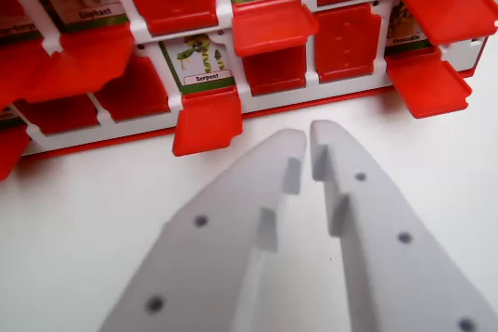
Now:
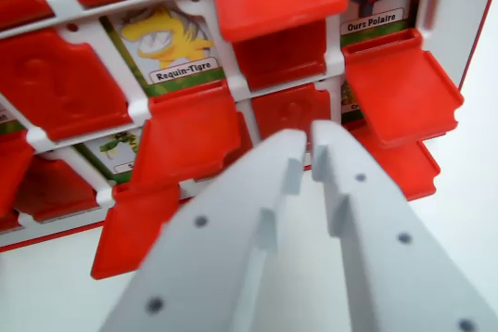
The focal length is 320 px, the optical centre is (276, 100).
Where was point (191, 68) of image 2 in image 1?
out of view
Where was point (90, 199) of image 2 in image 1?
[163, 103]
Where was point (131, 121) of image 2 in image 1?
[216, 22]
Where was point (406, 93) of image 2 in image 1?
[454, 6]
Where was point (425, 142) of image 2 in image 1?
hidden
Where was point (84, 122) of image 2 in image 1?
[179, 17]
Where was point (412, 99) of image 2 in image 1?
[459, 11]
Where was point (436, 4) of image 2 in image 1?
out of view
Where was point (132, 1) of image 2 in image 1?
out of view
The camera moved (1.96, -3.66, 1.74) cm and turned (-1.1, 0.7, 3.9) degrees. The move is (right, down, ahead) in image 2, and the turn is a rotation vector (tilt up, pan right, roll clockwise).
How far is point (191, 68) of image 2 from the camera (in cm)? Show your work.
In image 1: out of view, so can't triangulate
Depth by eye ≈ 10.1 cm
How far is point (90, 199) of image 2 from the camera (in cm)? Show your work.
In image 1: (163, 103)
Lens distortion: small
With the camera's turn undone = (163, 103) rotated by (1.1, -0.7, -3.9) degrees = (159, 105)
Parallax in y = 105 − 199 = -94 px
Pixels from centre = 105 − 100 = 5 px
Depth = (focal length × move down − pixels from centre × move ahead) ÷ parallax = (320 × (-3.66) − 5 × 1.74) ÷ (-94) = (-1171.2 − 8.7) ÷ (-94) = -1179.9 ÷ (-94) = 12.6 cm
